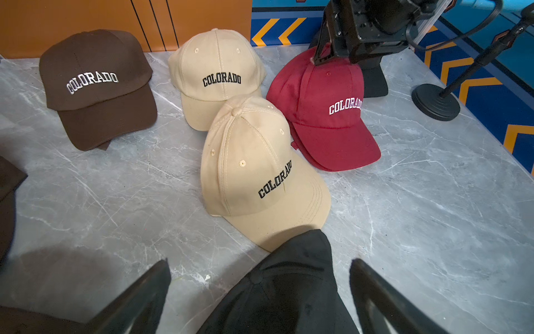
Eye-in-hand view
| Up/down to aim the jaws at the brown cap at column 95, row 70 (camera frame) | up |
| range to the beige cap at column 217, row 70 from gripper tips | 36.1 centimetres |
| sideways offset of the brown cap at column 95, row 70 from fingertips | 28.7 centimetres to the left |
| the brown cap at column 95, row 70 depth (from camera) | 32.3 centimetres |
